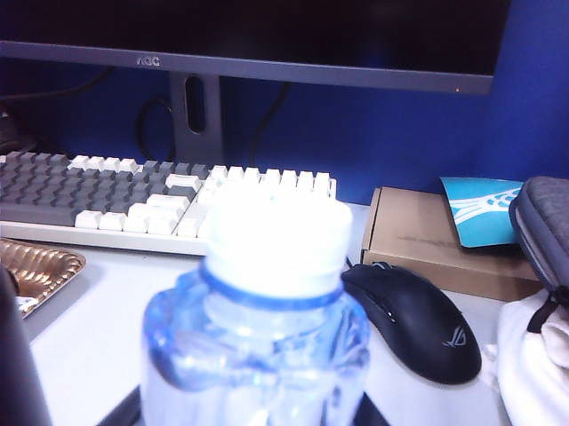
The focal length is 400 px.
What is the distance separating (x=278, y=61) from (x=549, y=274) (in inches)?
10.49

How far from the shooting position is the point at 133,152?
0.601 meters

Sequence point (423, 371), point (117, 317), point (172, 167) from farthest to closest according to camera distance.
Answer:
point (172, 167), point (117, 317), point (423, 371)

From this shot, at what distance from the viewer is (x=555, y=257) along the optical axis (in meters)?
0.233

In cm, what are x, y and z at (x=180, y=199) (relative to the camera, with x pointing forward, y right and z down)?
(41.3, -11.1, -1.3)

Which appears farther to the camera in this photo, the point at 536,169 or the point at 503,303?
the point at 536,169

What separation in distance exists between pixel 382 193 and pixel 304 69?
8.05 inches

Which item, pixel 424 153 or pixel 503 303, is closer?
pixel 503 303

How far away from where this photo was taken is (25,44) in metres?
0.407

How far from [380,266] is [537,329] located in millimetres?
127

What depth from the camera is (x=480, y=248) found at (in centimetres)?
38.5

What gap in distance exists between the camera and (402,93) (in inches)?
18.27

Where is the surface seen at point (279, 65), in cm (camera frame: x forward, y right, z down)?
(36.1, -0.9, -13.1)

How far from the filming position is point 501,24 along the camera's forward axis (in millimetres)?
313

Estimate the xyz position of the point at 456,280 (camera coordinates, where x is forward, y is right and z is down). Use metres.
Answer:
(0.361, 0.149, 0.062)

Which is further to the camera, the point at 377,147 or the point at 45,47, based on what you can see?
the point at 377,147

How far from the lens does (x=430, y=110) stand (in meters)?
0.466

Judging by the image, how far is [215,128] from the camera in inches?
19.82

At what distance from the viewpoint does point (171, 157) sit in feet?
1.827

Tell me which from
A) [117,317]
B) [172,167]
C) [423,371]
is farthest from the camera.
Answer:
[172,167]

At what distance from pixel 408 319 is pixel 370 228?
143mm

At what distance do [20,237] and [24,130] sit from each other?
0.281 m

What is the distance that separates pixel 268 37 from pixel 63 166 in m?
0.282
